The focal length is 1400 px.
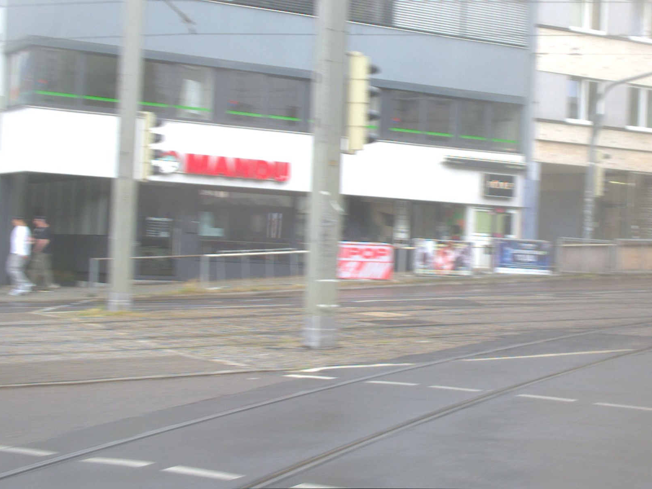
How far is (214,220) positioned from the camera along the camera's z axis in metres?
37.1

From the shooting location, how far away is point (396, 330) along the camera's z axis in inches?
736

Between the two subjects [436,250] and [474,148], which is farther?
[474,148]

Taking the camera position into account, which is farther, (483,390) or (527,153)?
(527,153)

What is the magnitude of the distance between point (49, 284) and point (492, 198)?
43.5ft

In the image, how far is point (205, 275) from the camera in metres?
36.9

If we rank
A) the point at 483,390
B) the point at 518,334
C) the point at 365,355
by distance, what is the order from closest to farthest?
the point at 483,390 → the point at 365,355 → the point at 518,334

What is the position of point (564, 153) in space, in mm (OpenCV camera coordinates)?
(7073, -2677, 41298)

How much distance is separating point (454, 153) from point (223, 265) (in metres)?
7.35

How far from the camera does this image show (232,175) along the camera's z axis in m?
35.7

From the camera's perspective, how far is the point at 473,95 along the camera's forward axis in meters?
39.6

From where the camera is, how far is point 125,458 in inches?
349

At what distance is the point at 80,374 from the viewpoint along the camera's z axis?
1329 centimetres

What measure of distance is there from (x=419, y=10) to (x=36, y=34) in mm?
11008

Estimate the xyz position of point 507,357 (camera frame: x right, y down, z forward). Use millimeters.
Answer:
(1948, 1207, 14944)

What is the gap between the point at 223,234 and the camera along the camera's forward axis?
122 ft

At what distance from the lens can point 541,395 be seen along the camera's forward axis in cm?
1210

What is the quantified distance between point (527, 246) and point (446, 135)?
4273 mm

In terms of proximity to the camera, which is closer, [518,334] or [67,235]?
[518,334]

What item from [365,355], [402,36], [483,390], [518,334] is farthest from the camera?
[402,36]

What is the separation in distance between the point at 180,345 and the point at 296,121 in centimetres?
2571

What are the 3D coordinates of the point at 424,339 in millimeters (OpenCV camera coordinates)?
(1222, 1165, 17297)

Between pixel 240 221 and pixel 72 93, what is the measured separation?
9.27 m
